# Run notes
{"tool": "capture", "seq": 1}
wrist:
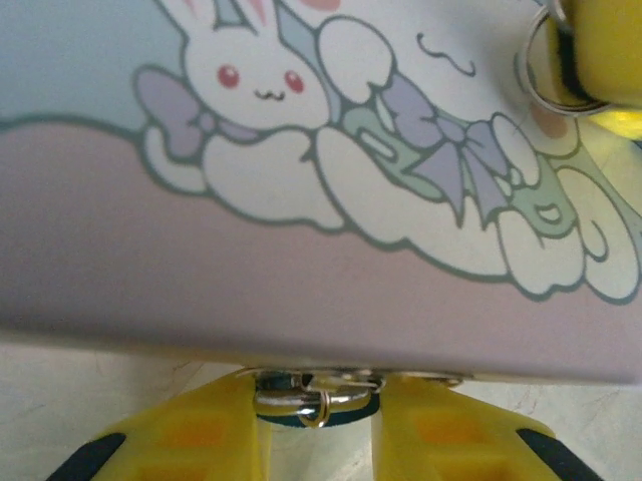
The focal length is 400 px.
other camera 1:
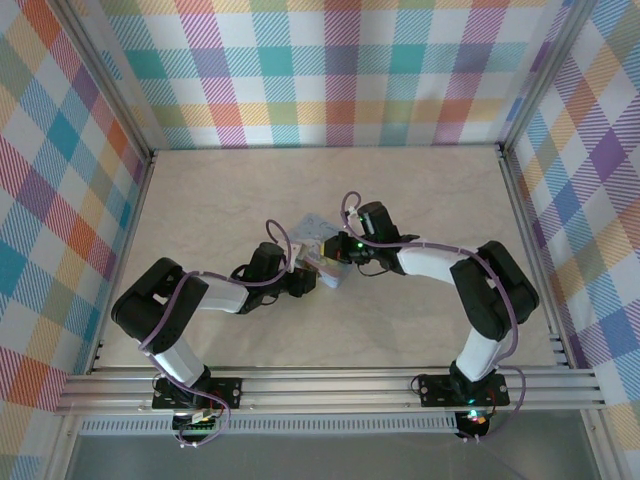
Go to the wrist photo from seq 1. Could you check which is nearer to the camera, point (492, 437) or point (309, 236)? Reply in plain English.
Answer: Point (309, 236), by the look of it.
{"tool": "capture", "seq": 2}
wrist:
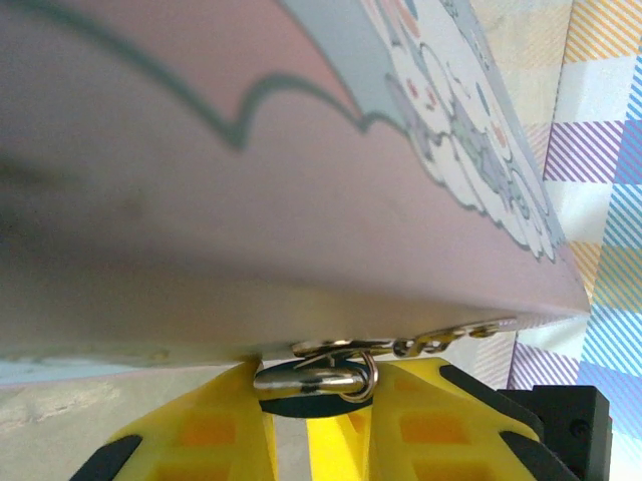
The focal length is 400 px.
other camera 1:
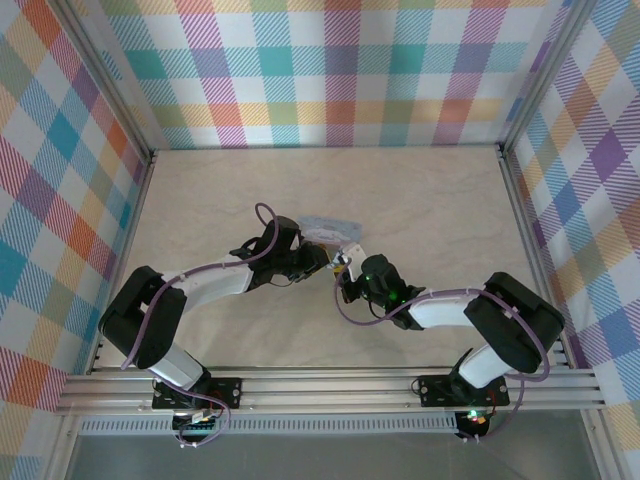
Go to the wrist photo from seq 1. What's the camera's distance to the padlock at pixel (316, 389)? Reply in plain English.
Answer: It's roughly 70 mm from the lens.
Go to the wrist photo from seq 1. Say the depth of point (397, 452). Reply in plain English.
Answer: The depth is 61 mm.
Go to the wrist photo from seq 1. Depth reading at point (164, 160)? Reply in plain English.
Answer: Estimated at 31 mm.
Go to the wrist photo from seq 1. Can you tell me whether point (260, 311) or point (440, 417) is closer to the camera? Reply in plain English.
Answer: Point (260, 311) is closest.
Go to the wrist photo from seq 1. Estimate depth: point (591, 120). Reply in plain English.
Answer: Approximately 66 mm.
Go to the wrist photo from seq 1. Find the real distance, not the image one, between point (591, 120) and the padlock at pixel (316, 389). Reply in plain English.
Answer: About 66 mm, straight-line.
